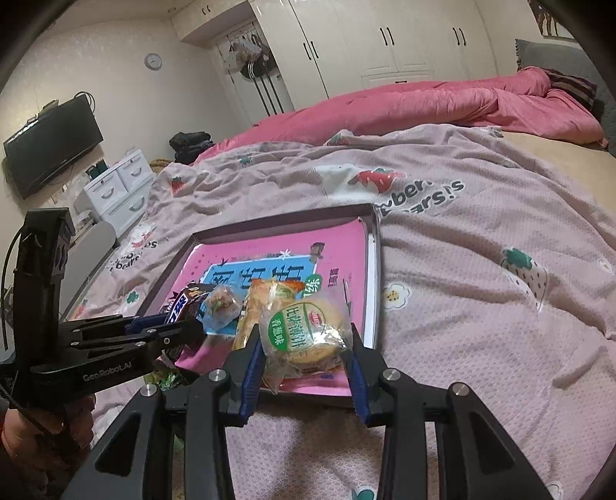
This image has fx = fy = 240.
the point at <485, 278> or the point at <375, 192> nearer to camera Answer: point at <485, 278>
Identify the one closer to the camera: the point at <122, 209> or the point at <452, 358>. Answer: point at <452, 358>
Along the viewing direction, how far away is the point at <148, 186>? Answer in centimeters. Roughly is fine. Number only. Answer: 132
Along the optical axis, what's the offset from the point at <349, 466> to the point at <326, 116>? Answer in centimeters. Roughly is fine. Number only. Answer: 49
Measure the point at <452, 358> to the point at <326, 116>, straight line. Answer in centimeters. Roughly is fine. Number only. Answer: 70
